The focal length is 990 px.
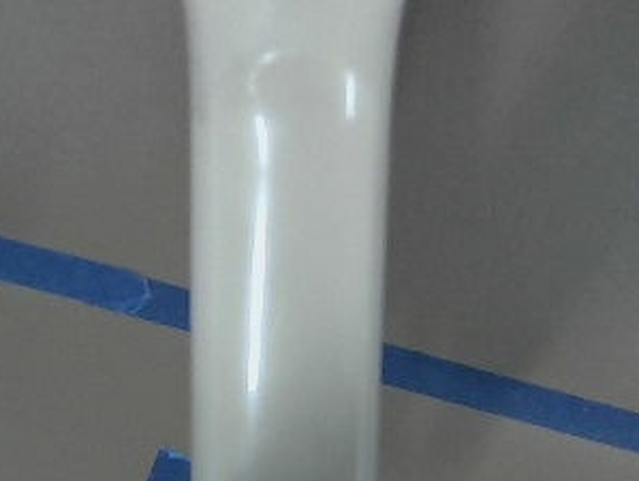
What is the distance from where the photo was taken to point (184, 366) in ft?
0.72

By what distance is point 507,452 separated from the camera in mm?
241

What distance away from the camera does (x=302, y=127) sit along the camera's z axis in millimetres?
113

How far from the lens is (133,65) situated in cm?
18.7

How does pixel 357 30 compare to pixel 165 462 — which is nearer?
pixel 357 30

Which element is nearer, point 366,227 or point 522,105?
point 366,227

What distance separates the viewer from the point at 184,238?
0.673 ft

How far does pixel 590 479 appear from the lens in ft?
0.81

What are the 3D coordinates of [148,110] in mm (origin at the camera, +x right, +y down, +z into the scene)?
(-33, -25, 191)

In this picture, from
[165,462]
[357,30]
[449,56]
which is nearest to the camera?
[357,30]

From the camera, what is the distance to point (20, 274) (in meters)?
0.21

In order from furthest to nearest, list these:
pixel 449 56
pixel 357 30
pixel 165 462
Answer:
pixel 165 462
pixel 449 56
pixel 357 30

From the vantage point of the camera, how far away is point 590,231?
0.701ft

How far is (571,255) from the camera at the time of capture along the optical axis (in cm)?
21.6

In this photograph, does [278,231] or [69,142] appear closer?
[278,231]

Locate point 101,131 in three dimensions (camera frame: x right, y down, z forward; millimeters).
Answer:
(-43, -21, 192)

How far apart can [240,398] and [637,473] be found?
0.518ft

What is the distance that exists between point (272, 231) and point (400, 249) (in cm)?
9.9

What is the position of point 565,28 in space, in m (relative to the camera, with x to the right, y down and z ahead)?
(0.045, -0.039, 0.192)

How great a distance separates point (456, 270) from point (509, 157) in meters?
0.03

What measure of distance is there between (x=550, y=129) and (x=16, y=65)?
0.340 ft

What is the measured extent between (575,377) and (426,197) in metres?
0.06

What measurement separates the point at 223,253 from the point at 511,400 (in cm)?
13.3
